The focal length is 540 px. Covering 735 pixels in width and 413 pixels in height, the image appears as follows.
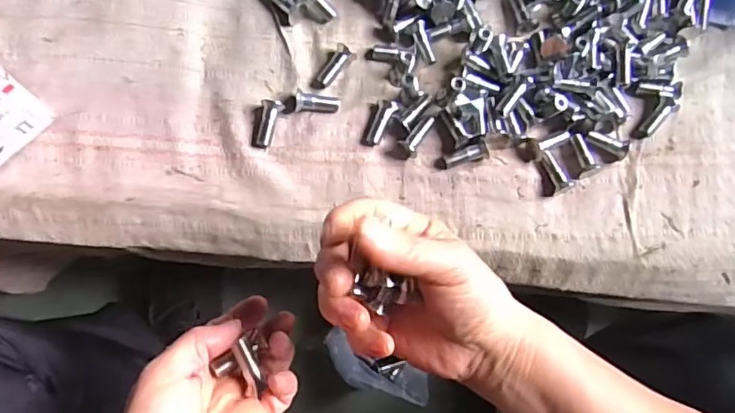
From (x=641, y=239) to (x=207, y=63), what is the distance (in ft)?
1.251

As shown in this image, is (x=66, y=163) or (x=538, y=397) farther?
(x=66, y=163)

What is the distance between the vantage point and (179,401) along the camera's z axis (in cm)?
27.9

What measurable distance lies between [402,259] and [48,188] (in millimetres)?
305

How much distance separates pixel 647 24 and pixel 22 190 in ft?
1.715

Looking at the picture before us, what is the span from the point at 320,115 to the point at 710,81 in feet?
1.114

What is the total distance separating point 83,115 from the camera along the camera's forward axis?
42.7 cm

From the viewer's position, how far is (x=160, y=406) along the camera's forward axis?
0.891ft

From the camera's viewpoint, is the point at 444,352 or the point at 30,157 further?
the point at 30,157

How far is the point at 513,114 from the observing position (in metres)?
0.438

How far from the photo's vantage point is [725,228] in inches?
17.41

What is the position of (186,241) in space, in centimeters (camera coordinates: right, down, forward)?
(-14.2, 2.8, 42.8)

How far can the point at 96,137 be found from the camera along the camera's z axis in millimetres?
426

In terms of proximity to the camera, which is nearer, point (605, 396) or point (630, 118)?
point (605, 396)

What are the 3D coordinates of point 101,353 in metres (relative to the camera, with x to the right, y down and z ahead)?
(-0.222, 0.123, 0.454)

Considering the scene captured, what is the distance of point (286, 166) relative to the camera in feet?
1.412

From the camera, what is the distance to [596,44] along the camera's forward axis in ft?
1.477

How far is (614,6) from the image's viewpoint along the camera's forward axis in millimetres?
462

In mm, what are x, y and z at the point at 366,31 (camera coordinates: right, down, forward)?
(0, -146, 457)

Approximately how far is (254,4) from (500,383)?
0.354 metres

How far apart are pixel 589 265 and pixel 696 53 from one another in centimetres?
21.3
